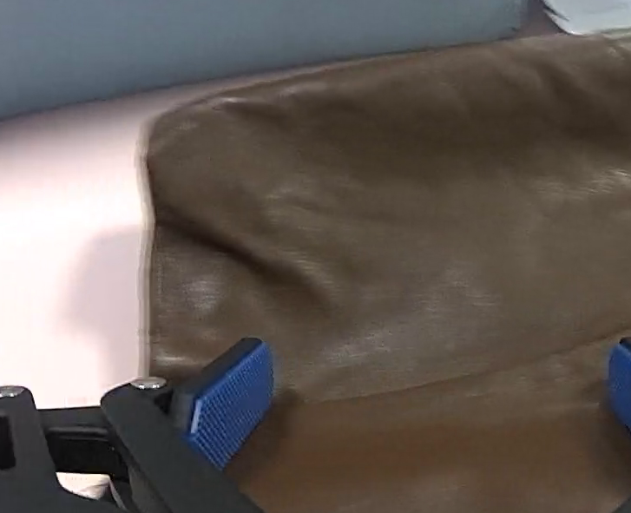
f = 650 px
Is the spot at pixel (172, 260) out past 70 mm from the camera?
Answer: Yep
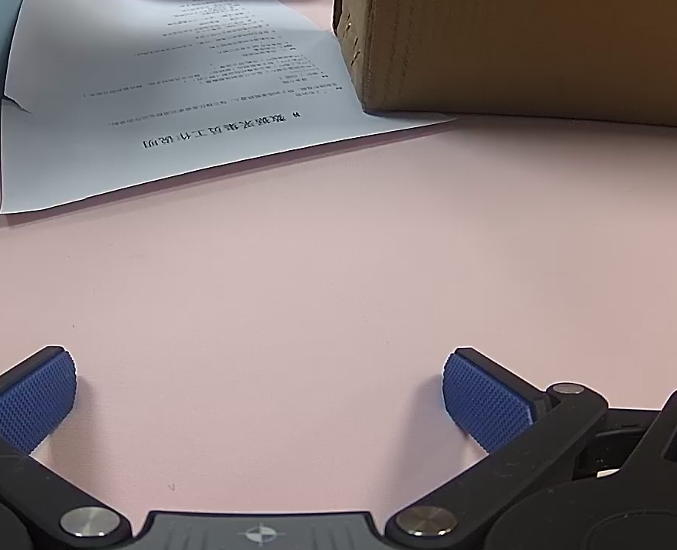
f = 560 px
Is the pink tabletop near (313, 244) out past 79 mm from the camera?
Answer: Yep
